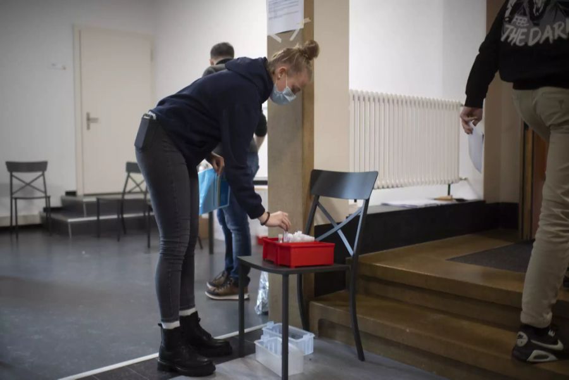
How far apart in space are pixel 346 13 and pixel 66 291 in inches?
88.1

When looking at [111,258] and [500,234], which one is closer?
[500,234]

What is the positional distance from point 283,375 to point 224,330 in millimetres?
723

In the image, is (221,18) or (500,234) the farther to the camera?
(221,18)

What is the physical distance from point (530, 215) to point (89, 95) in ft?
16.7

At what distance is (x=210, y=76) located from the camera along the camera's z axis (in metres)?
1.97

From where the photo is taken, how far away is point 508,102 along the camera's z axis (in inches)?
145

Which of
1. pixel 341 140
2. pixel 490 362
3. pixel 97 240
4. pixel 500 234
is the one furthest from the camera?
pixel 97 240

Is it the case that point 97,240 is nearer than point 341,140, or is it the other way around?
point 341,140

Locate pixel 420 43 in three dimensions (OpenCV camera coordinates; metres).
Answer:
(0.98, -1.06, 4.02)

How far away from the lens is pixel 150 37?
6949 millimetres

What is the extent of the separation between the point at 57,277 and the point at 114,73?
366 cm

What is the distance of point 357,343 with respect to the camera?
221cm

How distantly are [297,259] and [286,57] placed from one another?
0.72 metres

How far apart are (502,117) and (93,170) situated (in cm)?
467

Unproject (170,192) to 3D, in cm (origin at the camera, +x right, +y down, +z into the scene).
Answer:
(-40, 1, 195)

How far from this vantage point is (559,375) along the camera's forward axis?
1.66m

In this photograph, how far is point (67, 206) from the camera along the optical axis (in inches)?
245

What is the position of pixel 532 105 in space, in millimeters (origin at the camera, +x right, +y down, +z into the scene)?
(771, -262, 1725)

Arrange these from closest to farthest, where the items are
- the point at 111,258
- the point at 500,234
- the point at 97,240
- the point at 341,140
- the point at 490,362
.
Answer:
the point at 490,362
the point at 341,140
the point at 500,234
the point at 111,258
the point at 97,240

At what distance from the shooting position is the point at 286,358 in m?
1.90

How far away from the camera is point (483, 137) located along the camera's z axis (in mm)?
3533

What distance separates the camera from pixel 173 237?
1.98 meters
